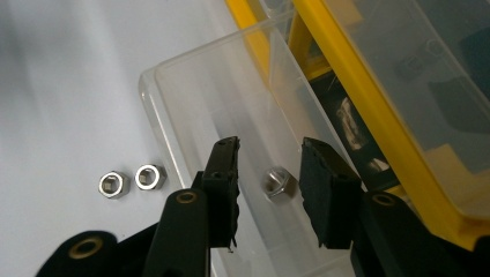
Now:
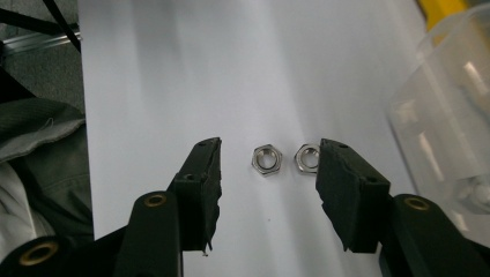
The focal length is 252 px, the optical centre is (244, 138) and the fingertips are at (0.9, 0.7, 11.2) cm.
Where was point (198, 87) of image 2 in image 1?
[53, 127]
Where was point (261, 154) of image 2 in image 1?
[107, 180]
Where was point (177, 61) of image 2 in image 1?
[32, 105]
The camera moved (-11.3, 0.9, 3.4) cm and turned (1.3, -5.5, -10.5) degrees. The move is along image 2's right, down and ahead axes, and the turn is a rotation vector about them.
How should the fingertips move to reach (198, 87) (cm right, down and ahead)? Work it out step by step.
In image 1: (53, 127)
Lens distortion: small
Without the rotation = (53, 127) rotated by (-1.3, 5.5, 10.5) degrees = (93, 103)
Disparity in x = 93 - 198 = -105 px
Pixels from centre = 93 - 244 = -151 px
Depth = (focal length * move right - pixels from centre * move ahead) / disparity = (252 * (-11.3) - (-151) * 3.4) / (-105) = (-2847.6 - (-513.4)) / (-105) = -2334.2 / (-105) = 22.2 cm
Right of the camera = (x - centre x) * depth / focal length = (198 - 244) * 22.2 / 252 = -4.1 cm
Down from the camera = (y - centre y) * depth / focal length = (87 - 138) * 22.2 / 252 = -4.5 cm
From the fingertips = (right, down, depth) - fingertips = (-4.1, -4.5, 22.2) - (0.9, 0.7, 11.2) = (-5.0, -5.2, 11.0) cm
Between the fingers? no
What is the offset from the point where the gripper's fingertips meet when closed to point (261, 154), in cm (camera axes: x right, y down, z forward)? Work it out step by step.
In image 1: (107, 180)
Lens distortion: small
Without the rotation = (107, 180) rotated by (-1.3, 5.5, 10.5) degrees = (131, 161)
Disparity in x = 131 - 261 = -130 px
Pixels from centre = 131 - 244 = -113 px
Depth = (focal length * move right - pixels from centre * move ahead) / disparity = (252 * (-11.3) - (-113) * 3.4) / (-130) = (-2847.6 - (-384.2)) / (-130) = -2463.4 / (-130) = 18.9 cm
Right of the camera = (x - centre x) * depth / focal length = (261 - 244) * 18.9 / 252 = 1.3 cm
Down from the camera = (y - centre y) * depth / focal length = (154 - 138) * 18.9 / 252 = 1.2 cm
From the fingertips = (right, down, depth) - fingertips = (1.3, 1.2, 18.9) - (0.9, 0.7, 11.2) = (0.4, 0.5, 7.7) cm
Between the fingers? no
